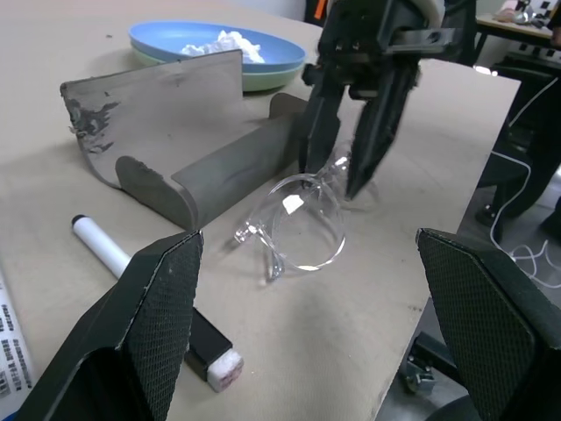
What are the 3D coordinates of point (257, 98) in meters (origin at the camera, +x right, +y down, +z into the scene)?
(-0.021, -0.107, 0.327)

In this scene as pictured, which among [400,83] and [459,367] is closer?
[459,367]

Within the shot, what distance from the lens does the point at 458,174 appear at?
0.261 meters

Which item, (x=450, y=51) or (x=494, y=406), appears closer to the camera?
(x=494, y=406)

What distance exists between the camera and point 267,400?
0.375 ft

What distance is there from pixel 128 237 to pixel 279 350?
9.0 centimetres

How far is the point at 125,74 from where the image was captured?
195 millimetres

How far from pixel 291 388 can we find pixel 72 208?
0.461 feet

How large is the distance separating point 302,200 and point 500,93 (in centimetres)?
44.0

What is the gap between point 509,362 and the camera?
0.203 feet

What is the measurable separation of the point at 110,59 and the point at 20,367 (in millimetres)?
348

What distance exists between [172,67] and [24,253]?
5.47 inches

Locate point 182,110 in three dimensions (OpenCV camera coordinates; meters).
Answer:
(-0.068, -0.072, 0.245)

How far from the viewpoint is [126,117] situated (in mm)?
208

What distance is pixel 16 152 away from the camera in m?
0.211

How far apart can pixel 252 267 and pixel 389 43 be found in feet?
0.421

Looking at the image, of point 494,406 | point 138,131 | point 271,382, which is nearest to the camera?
point 494,406

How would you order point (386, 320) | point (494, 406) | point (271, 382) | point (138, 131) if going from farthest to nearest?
point (138, 131) > point (386, 320) > point (271, 382) > point (494, 406)

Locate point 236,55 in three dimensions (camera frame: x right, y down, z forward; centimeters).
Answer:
(-3.3, -12.1, 26.7)

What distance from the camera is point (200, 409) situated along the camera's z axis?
0.109 m

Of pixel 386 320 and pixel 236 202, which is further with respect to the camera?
pixel 236 202

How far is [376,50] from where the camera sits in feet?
0.560

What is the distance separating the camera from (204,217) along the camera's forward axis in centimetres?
16.9
